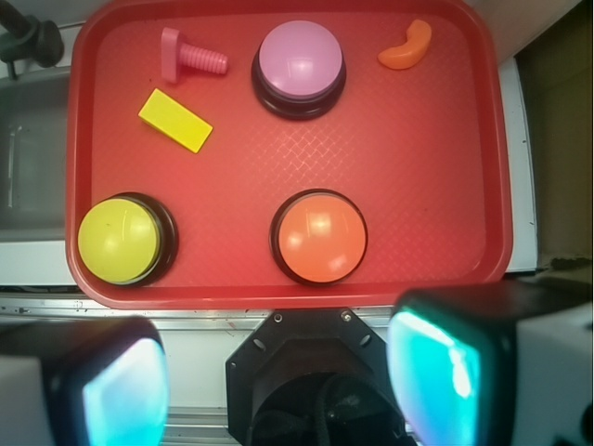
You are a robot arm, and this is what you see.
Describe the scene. A red tray holds three round dome-topped buttons in pink, yellow and orange, along with a pink toy bolt, a yellow block and a small curved orange piece. Part of a grey sink is visible on the left. The dark gripper is at the bottom, with glowing blue-green surfaces on its two fingers.
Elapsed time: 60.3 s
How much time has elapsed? 60.3 s
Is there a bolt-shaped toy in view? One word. Yes
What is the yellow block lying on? The red tray
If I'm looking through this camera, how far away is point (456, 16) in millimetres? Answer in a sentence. I'd estimate 283 mm.
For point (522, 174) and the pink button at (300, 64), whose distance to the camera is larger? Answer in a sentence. My answer is point (522, 174).
